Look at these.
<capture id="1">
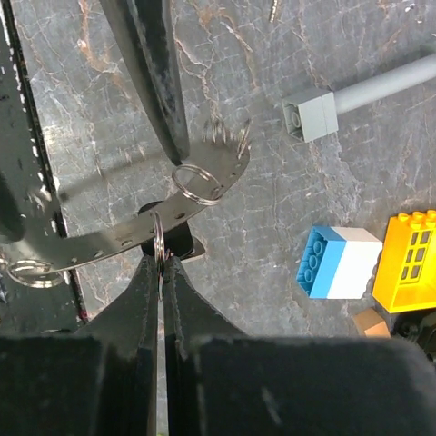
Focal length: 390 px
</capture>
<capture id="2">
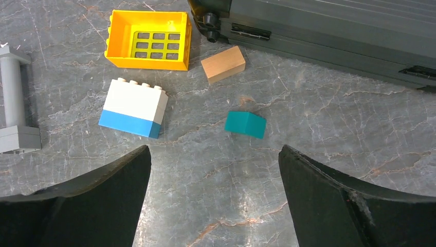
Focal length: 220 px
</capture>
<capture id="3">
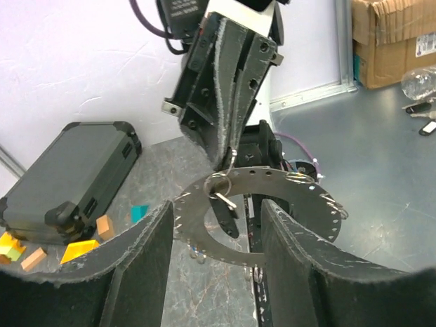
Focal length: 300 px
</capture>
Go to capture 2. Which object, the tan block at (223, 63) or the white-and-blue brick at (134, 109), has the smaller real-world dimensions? tan block
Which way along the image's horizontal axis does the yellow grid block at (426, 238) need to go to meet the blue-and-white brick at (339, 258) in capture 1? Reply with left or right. left
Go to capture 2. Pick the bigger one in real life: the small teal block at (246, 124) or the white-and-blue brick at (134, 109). white-and-blue brick
